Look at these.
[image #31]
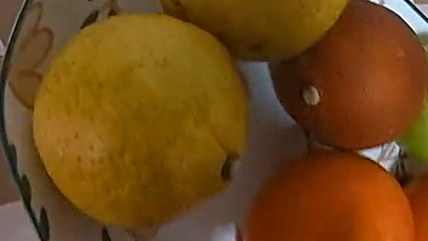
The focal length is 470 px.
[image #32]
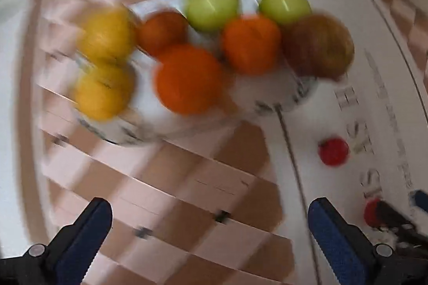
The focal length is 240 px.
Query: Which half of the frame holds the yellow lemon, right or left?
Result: Left
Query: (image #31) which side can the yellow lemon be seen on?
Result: Left
